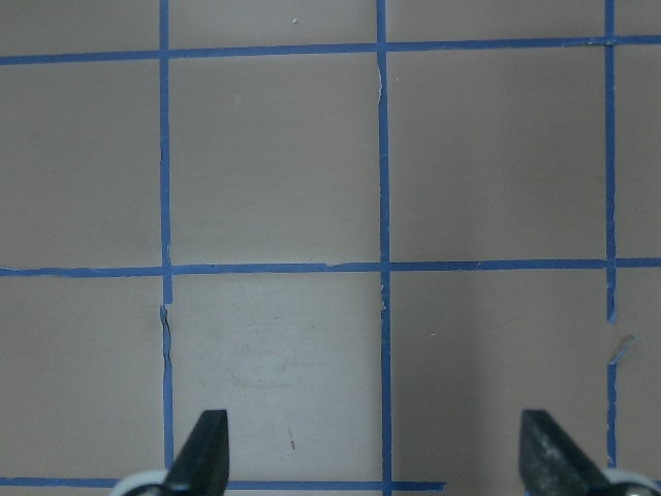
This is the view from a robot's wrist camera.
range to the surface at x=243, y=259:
52.6 centimetres.
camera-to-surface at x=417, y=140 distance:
51.8 centimetres.
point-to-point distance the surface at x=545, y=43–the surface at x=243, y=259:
40.1 centimetres.
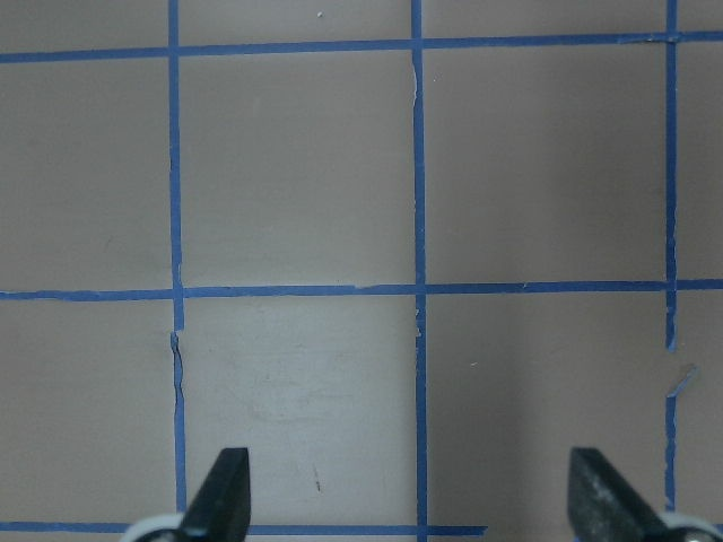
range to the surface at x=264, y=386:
52.0 centimetres.
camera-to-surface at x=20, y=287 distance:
52.6 centimetres.
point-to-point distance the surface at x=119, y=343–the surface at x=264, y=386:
15.3 centimetres.
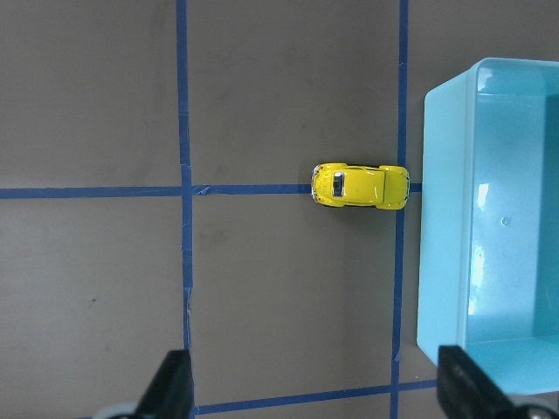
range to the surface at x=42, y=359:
40.6 centimetres.
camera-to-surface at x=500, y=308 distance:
49.2 centimetres.
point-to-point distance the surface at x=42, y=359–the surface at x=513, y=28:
62.7 centimetres.
